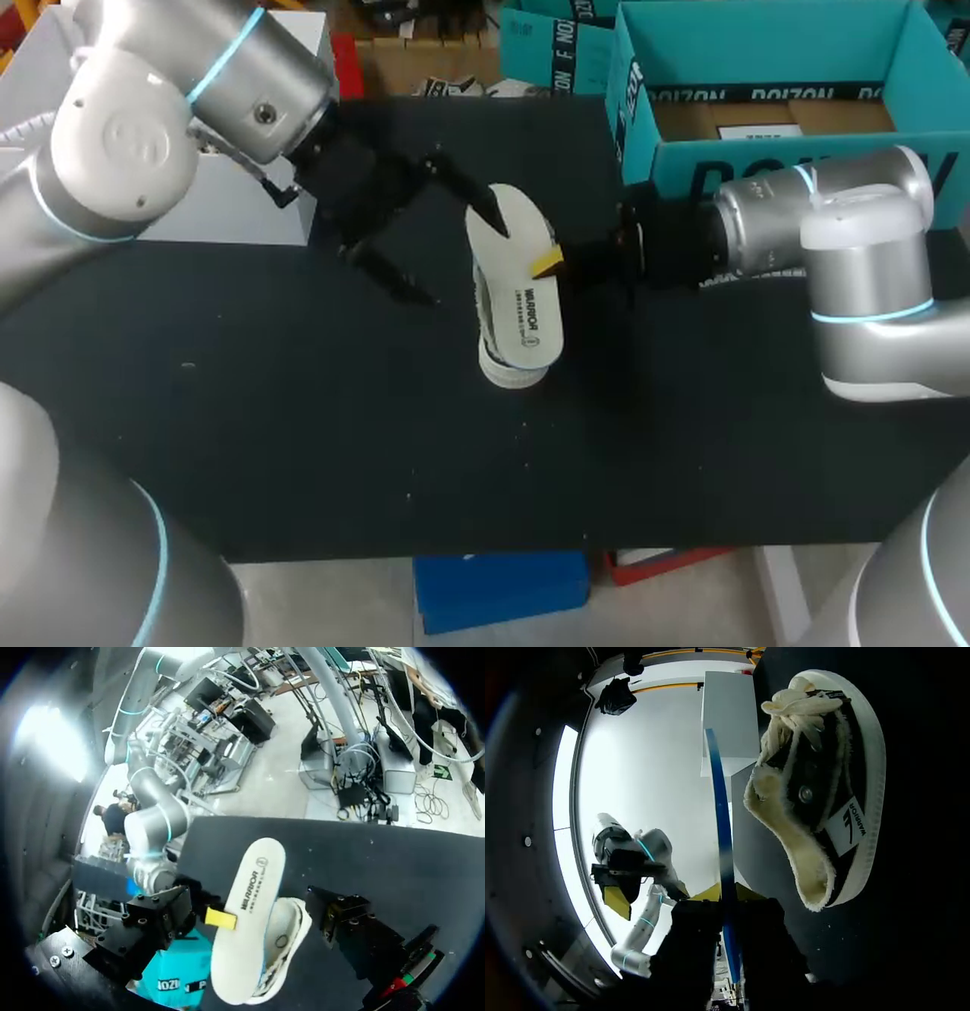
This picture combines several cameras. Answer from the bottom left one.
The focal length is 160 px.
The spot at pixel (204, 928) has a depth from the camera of 0.413 meters.
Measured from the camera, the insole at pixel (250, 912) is 0.177 meters away.
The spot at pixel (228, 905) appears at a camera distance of 0.201 meters.
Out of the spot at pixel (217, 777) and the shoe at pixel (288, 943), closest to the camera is the shoe at pixel (288, 943).
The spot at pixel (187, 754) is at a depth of 3.608 meters.
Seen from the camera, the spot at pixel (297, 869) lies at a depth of 0.304 meters.
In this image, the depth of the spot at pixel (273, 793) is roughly 1.534 meters.
